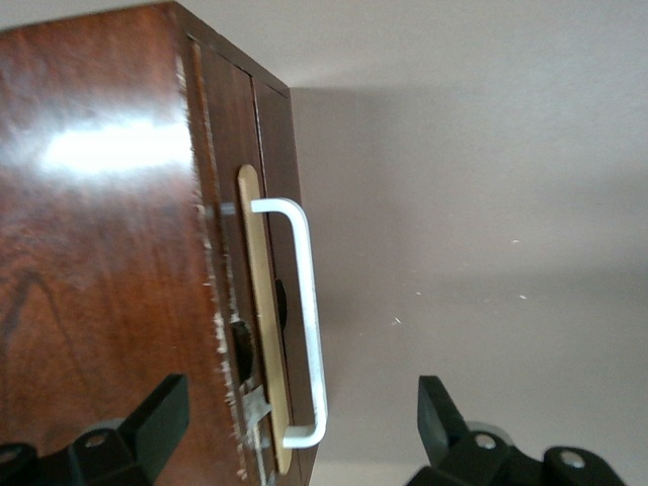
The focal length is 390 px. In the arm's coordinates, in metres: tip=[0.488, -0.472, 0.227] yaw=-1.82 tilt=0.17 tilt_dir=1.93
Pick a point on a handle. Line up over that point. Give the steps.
Handle: pixel (307, 312)
Where the gripper would land: (350, 265)
Offset right in the picture ≈ -0.012 m
Offset up in the picture ≈ 0.008 m (measured in the arm's xy plane; from this camera angle, the point appears below the landing spot)
Picture right, in the arm's axes = (cos(yaw), sin(yaw)) = (cos(-1.82), sin(-1.82)) = (-0.247, -0.969)
Picture up, in the arm's axes = (-sin(yaw), cos(yaw)) = (0.969, -0.247)
Move = offset right · picture right + offset up · picture up = -0.012 · (-0.247, -0.969) + 0.008 · (0.969, -0.247) = (0.011, 0.010) m
Target = tip + move = (0.488, -0.472) + (0.011, 0.010) = (0.499, -0.462) m
Length of the move = √(0.011² + 0.010²) = 0.015 m
Lined up already (within 0.02 m)? 0.015 < 0.02, so yes
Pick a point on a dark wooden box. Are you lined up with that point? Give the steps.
Dark wooden box: pixel (100, 254)
Where the gripper would land: (350, 265)
Offset right in the picture ≈ -0.105 m
Offset up in the picture ≈ 0.054 m
Picture right, in the arm's axes = (cos(yaw), sin(yaw)) = (cos(-1.82), sin(-1.82)) = (-0.247, -0.969)
Picture up, in the arm's axes = (-sin(yaw), cos(yaw)) = (0.969, -0.247)
Move = offset right · picture right + offset up · picture up = -0.105 · (-0.247, -0.969) + 0.054 · (0.969, -0.247) = (0.078, 0.088) m
Target = tip + move = (0.488, -0.472) + (0.078, 0.088) = (0.566, -0.384) m
Length of the move = √(0.078² + 0.088²) = 0.118 m
Lined up (within 0.02 m)? 0.118 ≥ 0.02, so no
